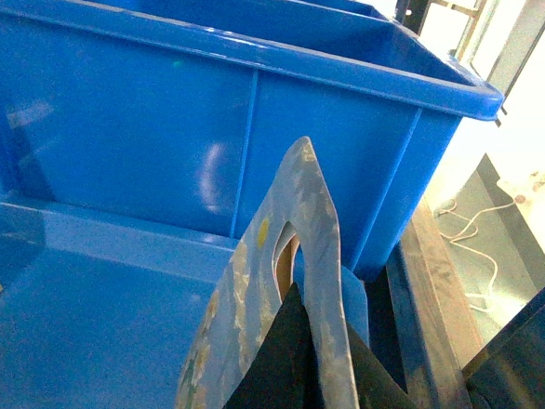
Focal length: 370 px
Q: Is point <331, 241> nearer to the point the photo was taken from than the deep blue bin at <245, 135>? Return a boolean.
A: True
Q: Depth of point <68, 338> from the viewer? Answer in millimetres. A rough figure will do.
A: From where the picture was taken, point <68, 338> is about 234 millimeters away.
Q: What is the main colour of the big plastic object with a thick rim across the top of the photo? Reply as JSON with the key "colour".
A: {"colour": "blue"}
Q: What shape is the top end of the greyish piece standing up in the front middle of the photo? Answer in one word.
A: Pointed
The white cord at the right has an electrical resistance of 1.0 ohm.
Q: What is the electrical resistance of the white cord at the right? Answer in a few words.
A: 1.0 ohm
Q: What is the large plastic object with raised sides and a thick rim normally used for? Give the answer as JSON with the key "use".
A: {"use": "storing or carrying things"}
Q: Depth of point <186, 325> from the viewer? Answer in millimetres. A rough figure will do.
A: Point <186, 325> is at a depth of 254 millimeters.
